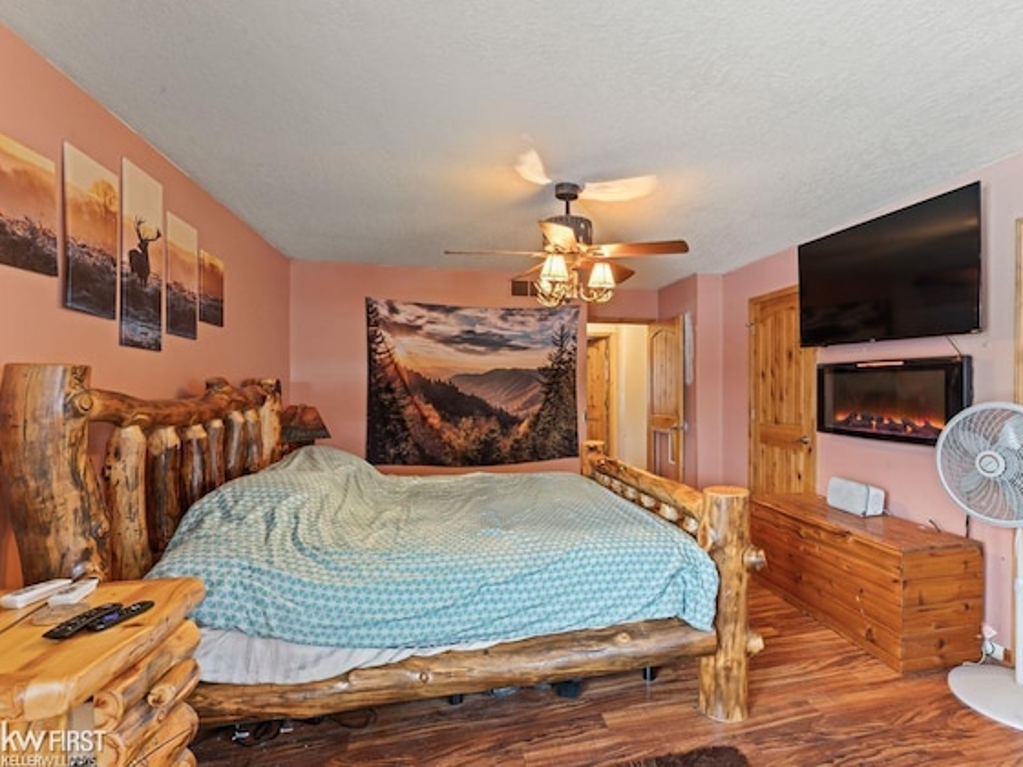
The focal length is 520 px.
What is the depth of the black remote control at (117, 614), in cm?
115.7
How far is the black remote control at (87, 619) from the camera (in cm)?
112.3
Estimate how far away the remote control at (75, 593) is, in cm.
126.5
